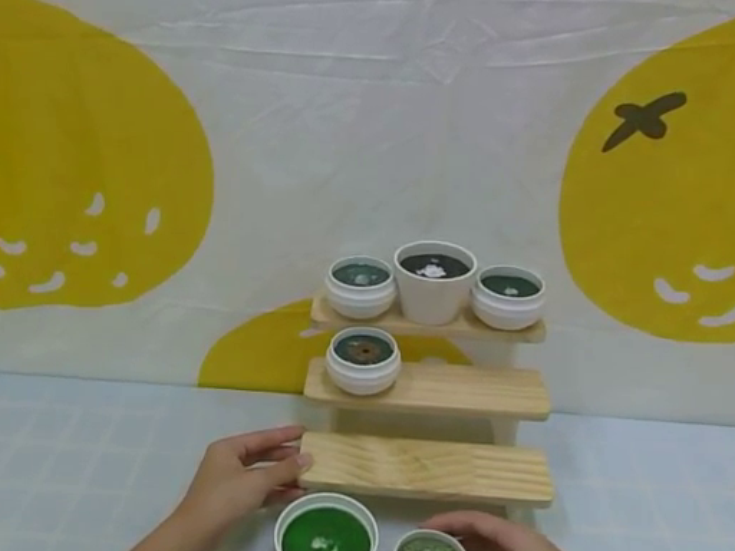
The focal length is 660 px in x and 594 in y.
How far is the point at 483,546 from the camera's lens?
536 mm

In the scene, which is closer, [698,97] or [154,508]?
[698,97]

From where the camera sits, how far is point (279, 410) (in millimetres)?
703

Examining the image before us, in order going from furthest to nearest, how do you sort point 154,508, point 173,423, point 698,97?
point 173,423 → point 154,508 → point 698,97

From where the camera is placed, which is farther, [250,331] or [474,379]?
[250,331]

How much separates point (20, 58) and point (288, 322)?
348 mm

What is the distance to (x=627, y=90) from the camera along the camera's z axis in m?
0.500

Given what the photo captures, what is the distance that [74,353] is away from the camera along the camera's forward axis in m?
0.672

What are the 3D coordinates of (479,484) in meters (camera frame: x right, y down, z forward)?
(0.087, 0.183, 0.549)

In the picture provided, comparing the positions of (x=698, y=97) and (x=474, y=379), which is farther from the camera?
(x=474, y=379)

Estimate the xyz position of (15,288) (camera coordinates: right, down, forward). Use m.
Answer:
(-0.344, 0.015, 0.625)

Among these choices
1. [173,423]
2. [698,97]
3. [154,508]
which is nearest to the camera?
[698,97]

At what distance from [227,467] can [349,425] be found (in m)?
0.187

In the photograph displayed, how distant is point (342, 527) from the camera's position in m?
0.515

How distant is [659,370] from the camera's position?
658 millimetres

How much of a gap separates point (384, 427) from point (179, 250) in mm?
277

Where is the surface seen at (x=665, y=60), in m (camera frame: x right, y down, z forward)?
(0.212, -0.172, 0.484)

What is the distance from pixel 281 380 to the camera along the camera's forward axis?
0.704 m

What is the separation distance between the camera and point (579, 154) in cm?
53.4

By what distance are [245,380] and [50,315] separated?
0.212 m

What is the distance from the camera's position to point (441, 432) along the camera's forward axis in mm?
665

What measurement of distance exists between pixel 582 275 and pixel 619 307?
52 mm

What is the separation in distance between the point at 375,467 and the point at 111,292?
30.5 cm
